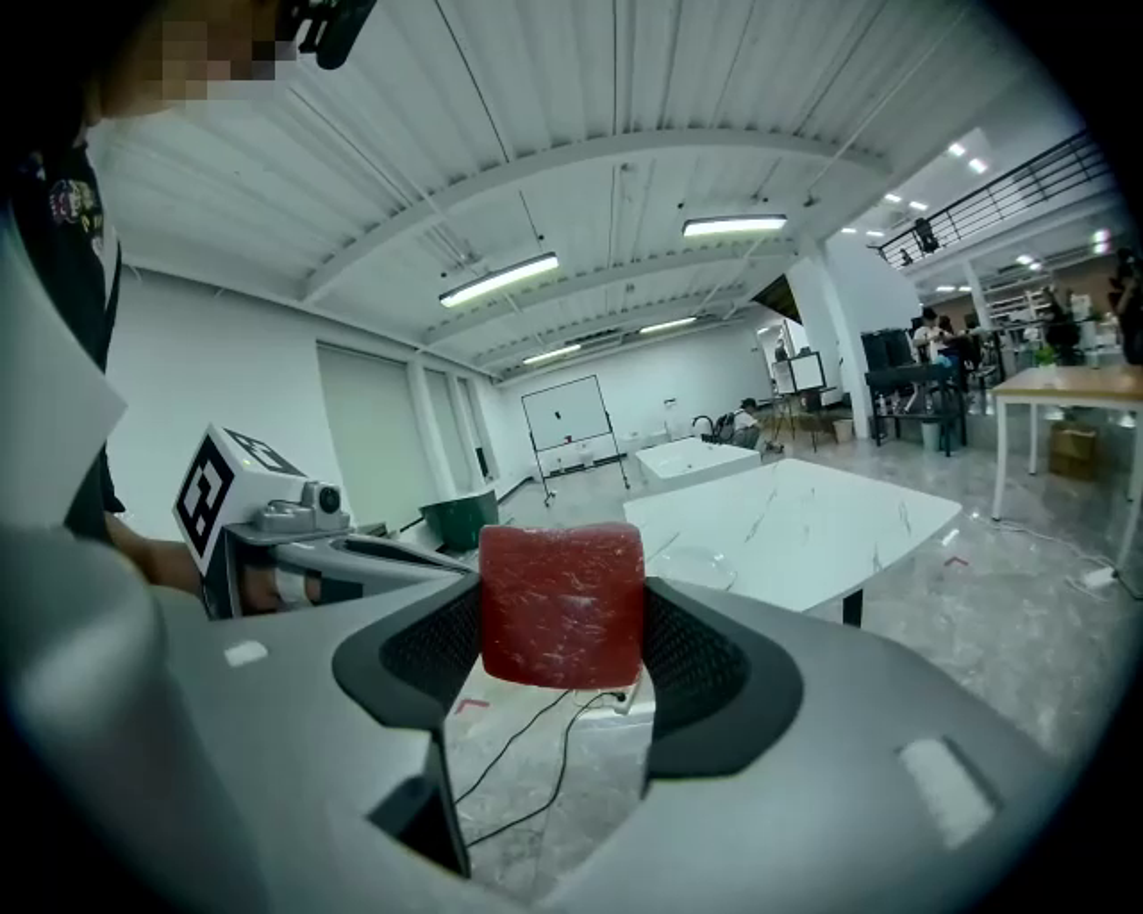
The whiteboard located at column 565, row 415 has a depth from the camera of 4.13 m.
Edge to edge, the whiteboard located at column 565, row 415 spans 1.17 m.
